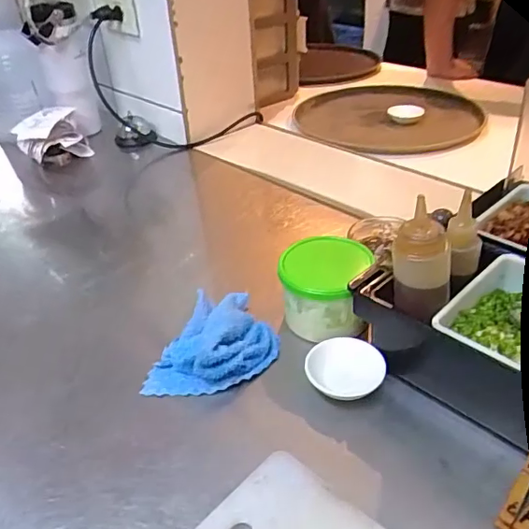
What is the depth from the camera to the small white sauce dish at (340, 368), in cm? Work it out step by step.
Opposite edges: (304, 368), (386, 368)
Actual size across the view ≈ 7.9 cm
Size in the image = 386 - 304 = 82 px
Focal length ≈ 530 px
Distance = focal length · actual size / size in the image = 530 · 7.9 / 82 = 51.1 cm
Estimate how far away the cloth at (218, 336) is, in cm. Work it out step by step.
Opposite edges: (140, 394), (277, 336)
Actual size across the view ≈ 15.2 cm
Size in the image = √((277 - 140)² + (394 - 336)²) = 149 px
Distance = focal length · actual size / size in the image = 530 · 15.2 / 149 = 54.1 cm
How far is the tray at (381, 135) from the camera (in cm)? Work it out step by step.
Opposite edges: (292, 118), (485, 118)
Actual size across the view ≈ 40.0 cm
Size in the image = 485 - 292 = 193 px
Distance = focal length · actual size / size in the image = 530 · 40.0 / 193 = 109.8 cm
